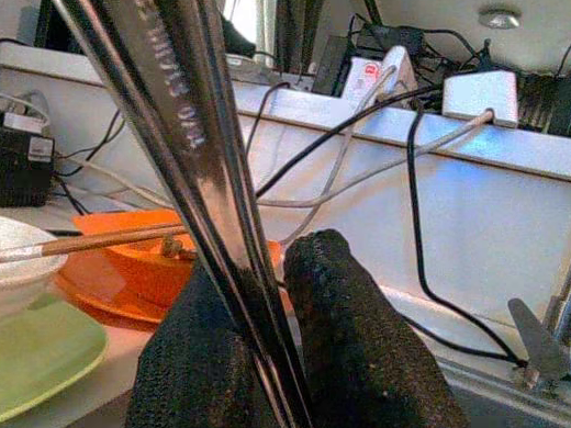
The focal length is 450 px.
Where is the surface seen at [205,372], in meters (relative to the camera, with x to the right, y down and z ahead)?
(-0.011, 0.022, 0.060)

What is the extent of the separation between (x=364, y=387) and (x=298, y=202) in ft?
1.404

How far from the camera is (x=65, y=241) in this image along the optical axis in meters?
0.257

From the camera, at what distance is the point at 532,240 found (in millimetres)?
466

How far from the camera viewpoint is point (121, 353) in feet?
0.954

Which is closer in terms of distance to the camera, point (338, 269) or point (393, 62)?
point (338, 269)

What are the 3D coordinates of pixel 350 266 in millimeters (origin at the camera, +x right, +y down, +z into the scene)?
(12, 10, 81)

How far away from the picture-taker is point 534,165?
451 millimetres

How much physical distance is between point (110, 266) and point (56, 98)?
1.414 ft

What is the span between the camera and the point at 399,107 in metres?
0.508

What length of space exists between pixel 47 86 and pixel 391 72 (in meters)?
0.543

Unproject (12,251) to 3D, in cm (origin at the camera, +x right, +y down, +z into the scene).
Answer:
(-15.6, 2.2, 24.1)

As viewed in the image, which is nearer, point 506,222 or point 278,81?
point 506,222

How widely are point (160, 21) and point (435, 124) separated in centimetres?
45.4

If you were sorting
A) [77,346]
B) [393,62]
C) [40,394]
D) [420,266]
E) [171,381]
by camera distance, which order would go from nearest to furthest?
[171,381] → [40,394] → [77,346] → [420,266] → [393,62]

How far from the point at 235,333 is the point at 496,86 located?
44.7 cm

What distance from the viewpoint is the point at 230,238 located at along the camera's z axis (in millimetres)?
61

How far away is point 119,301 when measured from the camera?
36.0 cm

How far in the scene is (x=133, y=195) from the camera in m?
0.620

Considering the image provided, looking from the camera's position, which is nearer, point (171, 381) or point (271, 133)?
point (171, 381)

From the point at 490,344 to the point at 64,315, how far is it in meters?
0.402

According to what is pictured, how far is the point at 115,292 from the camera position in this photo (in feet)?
1.223

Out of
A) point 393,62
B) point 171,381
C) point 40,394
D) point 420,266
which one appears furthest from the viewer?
point 393,62
